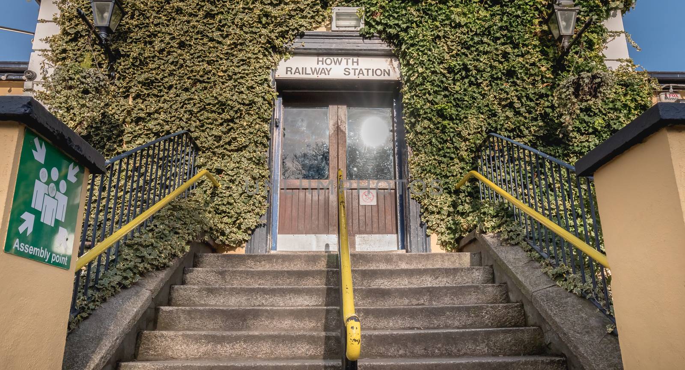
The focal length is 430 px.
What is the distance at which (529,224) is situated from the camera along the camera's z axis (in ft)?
13.7

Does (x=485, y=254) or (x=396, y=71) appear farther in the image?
(x=396, y=71)

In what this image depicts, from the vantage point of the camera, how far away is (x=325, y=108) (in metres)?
6.24

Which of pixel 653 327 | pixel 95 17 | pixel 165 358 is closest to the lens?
pixel 653 327

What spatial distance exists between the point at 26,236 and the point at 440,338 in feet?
8.10

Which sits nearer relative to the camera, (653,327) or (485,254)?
(653,327)

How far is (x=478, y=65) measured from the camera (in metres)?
5.64

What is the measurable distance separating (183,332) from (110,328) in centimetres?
49

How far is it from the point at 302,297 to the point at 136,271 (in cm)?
127

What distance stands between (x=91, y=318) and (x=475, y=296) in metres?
2.78

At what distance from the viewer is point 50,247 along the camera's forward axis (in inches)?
70.2

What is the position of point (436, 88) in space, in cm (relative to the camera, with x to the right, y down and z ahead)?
(121, -124, 558)

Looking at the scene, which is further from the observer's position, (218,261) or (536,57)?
(536,57)

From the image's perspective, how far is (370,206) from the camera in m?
5.88

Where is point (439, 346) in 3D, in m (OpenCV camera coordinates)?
(0.66, 1.10, 2.97)

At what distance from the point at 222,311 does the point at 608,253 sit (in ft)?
8.35

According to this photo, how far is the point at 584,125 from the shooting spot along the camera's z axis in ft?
17.7

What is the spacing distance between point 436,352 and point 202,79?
441 centimetres

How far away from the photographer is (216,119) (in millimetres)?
5500

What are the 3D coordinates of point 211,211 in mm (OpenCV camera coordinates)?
(-1535, 307, 5090)

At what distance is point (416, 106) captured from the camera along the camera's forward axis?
18.2 feet

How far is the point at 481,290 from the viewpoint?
360 cm

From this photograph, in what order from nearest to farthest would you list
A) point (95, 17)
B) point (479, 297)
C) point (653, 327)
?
point (653, 327) < point (479, 297) < point (95, 17)
